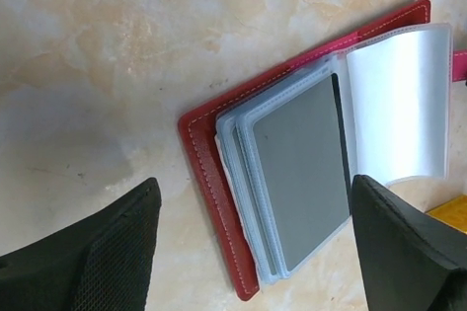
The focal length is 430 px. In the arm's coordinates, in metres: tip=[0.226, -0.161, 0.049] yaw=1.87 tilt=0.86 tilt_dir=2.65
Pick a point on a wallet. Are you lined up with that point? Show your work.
Wallet: at (244, 229)
Where the gripper would land if it went straight down: (204, 157)
Gap right in the picture: about 0.016 m
Gap up in the picture: about -0.037 m
Picture right, in the arm's axes = (cos(yaw), sin(yaw)) = (cos(1.87), sin(1.87)) = (-0.295, 0.956)
Picture up, in the arm's axes = (-sin(yaw), cos(yaw)) = (-0.956, -0.295)
Move = gap right * picture right + gap up * picture up = 0.016 * (-0.295, 0.956) + (-0.037) * (-0.956, -0.295) = (0.031, 0.026) m
Goal = tip + move = (0.226, -0.161) + (0.031, 0.026) = (0.257, -0.135) m
Length of the move = sqrt(0.031^2 + 0.026^2) = 0.040 m
Lined up (within 0.02 m)? 0.040 >= 0.02, so no
